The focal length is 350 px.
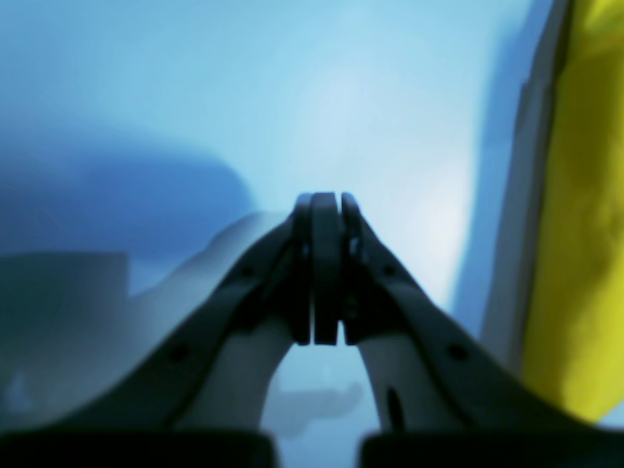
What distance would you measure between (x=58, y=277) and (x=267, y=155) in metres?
0.09

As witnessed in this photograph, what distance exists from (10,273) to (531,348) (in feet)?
0.75

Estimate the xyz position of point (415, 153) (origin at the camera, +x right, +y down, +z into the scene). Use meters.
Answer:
(0.044, -0.034, 0.149)

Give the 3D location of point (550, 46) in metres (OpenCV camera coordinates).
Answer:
(0.106, -0.083, 0.153)

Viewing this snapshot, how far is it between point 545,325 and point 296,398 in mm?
125

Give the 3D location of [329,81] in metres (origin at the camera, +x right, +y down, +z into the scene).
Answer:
(0.007, -0.060, 0.140)

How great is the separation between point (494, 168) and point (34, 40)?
0.18 meters

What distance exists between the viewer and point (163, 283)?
0.14 m

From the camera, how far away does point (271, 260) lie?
89 millimetres

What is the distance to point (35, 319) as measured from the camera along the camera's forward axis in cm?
13.4

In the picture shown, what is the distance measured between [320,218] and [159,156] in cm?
7.0

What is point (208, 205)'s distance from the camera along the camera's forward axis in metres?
0.14

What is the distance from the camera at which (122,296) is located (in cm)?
13.6

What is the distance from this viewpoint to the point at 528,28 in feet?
0.49

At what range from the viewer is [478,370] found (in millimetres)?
59

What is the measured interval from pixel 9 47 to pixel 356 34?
0.12 metres

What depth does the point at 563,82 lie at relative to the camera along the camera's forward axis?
153 millimetres

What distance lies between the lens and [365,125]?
0.14 metres
